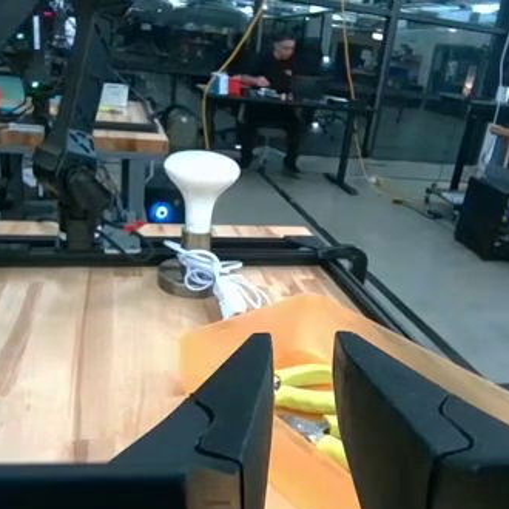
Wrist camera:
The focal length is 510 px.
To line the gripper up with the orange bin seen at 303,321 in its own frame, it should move 31 millimetres to the right and 188 millimetres down.
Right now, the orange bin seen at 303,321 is 442 millimetres from the gripper tips.
